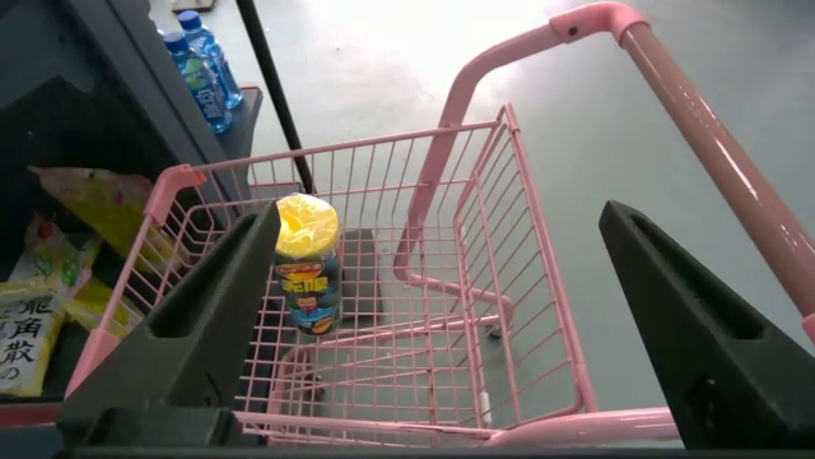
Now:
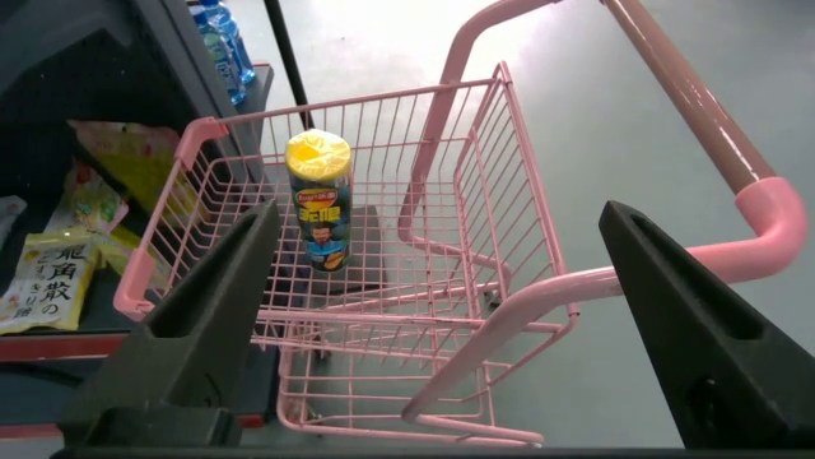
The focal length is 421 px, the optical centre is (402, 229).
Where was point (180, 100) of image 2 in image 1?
[153, 141]
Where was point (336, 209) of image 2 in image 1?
[323, 279]
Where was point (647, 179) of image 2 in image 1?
[652, 198]
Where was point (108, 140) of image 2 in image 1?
[75, 187]
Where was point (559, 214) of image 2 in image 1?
[562, 236]
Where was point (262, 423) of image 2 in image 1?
out of view
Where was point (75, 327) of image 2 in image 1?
[39, 392]
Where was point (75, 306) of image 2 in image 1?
[39, 369]
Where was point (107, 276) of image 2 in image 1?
[75, 331]
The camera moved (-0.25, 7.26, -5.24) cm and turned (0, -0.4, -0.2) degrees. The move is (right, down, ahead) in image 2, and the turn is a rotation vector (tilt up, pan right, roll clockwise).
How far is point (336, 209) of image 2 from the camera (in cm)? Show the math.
Same point in image 1: (323, 279)
Lens distortion: small
Without the rotation = (323, 279) rotated by (0, 0.4, 0.2) degrees = (326, 279)
Shift in y = 279 - 209 = 70 px
Pixels from centre = 279 - 229 = 50 px
Depth = (focal length * move down - pixels from centre * move ahead) / shift = (421 * 7.26 - 50 * (-5.24)) / 70 = (3056.46 - (-262)) / 70 = 3318.46 / 70 = 47.4 cm
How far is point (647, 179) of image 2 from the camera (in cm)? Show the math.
Same point in image 1: (652, 198)
Lens distortion: small
Without the rotation = (652, 198) rotated by (0, 0.4, 0.2) degrees = (656, 199)
Shift in y = 199 - 179 = 20 px
Pixels from centre = 199 - 229 = -30 px
Depth = (focal length * move down - pixels from centre * move ahead) / shift = (421 * 7.26 - (-30) * (-5.24)) / 20 = (3056.46 - 157.2) / 20 = 2899.26 / 20 = 145.0 cm
